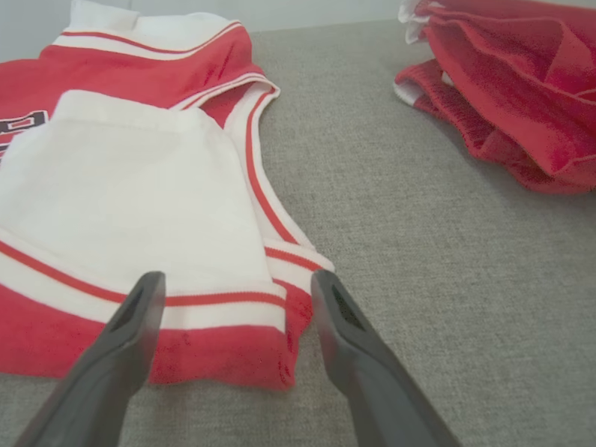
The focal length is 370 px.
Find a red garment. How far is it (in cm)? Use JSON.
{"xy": [582, 96], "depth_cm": 12.4}
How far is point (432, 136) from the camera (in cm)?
18.5
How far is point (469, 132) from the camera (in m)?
0.170
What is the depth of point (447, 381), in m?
0.112
